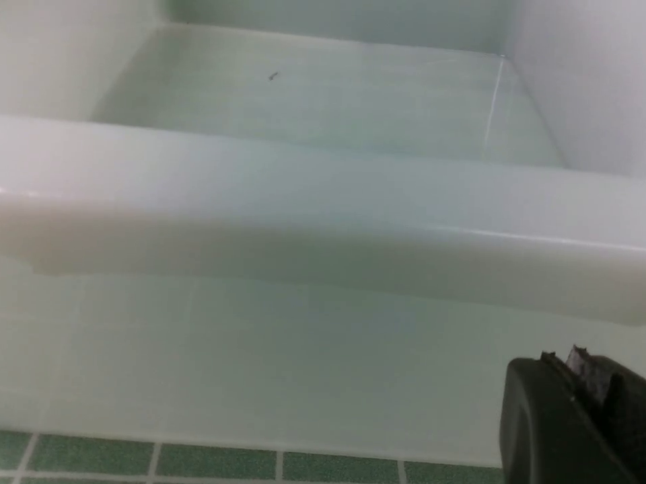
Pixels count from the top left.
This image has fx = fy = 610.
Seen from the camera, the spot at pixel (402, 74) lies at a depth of 0.534 m.
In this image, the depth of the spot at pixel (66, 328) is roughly 0.166 m.
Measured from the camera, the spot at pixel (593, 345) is 0.148 m away.
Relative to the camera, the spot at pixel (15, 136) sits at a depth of 0.136 m.
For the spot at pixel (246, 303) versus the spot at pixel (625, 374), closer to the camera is the spot at pixel (625, 374).
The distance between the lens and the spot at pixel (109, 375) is 0.188 m.
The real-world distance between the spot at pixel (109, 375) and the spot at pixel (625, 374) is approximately 0.146 m.
